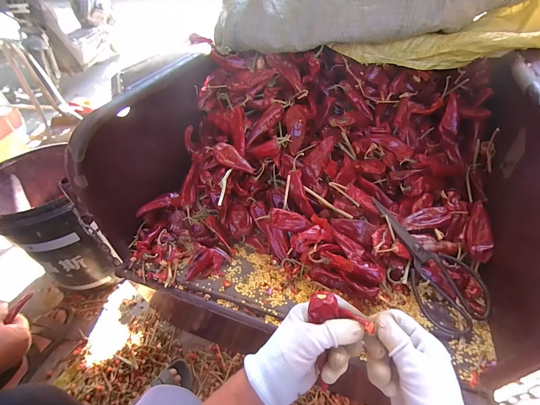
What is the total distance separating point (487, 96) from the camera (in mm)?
460

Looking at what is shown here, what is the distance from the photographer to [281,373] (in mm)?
265

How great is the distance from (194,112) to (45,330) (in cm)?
73.8

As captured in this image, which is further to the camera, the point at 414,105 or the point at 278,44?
the point at 414,105

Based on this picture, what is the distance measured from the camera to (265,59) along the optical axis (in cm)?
49.4

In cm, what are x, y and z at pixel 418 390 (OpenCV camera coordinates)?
(13.2, 16.7, 24.2)

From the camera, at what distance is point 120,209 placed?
0.42 metres

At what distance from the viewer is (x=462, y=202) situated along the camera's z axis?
43.5cm

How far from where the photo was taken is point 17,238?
62.8cm

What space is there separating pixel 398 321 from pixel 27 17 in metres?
2.30

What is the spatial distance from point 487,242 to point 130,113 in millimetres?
542

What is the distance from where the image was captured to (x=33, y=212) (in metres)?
0.61

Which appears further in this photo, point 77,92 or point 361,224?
point 77,92

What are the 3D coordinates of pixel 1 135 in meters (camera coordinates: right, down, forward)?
(-1.074, -0.268, 1.089)

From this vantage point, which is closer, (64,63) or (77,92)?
(64,63)

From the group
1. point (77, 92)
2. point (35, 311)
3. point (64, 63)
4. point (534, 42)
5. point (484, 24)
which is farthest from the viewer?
point (77, 92)

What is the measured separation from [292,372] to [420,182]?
13.26 inches

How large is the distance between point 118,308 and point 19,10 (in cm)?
178.7

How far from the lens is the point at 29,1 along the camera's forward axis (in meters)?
1.50

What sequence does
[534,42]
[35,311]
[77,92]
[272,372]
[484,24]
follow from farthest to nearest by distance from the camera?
[77,92] → [35,311] → [484,24] → [534,42] → [272,372]

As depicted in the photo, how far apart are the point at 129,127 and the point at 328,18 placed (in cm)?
34.3

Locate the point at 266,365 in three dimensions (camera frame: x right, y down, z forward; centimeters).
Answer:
(-0.3, 16.2, 27.2)

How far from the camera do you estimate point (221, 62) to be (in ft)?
1.68
